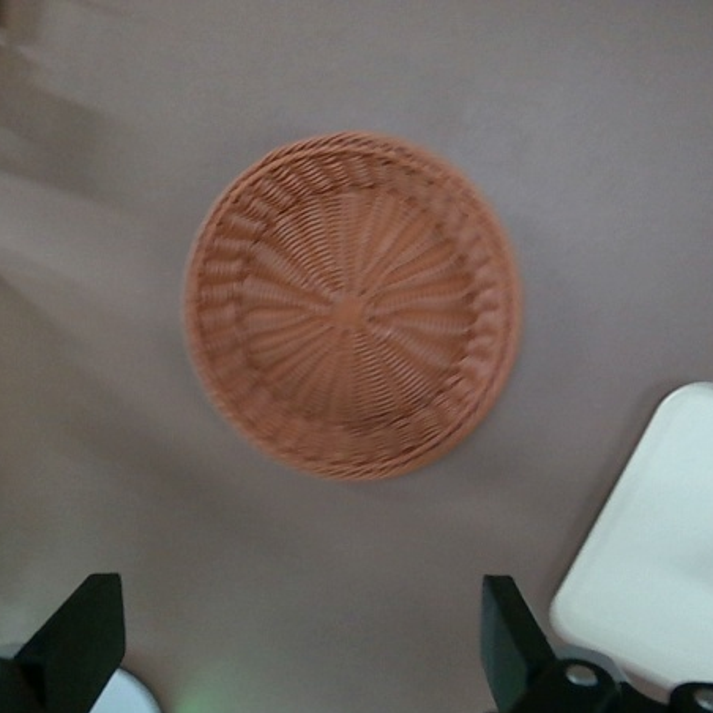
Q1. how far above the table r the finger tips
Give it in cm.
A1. 41.8 cm.

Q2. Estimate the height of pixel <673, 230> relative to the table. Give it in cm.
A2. 0.0 cm.

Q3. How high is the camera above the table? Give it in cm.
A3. 56.5 cm.

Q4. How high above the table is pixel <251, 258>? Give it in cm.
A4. 1.6 cm.

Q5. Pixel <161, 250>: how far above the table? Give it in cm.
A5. 0.0 cm.

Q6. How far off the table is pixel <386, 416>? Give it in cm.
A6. 1.6 cm.

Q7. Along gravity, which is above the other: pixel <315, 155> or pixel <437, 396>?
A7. Pixel <315, 155>.

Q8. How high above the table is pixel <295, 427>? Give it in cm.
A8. 2.9 cm.

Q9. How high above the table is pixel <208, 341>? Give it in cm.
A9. 4.4 cm.

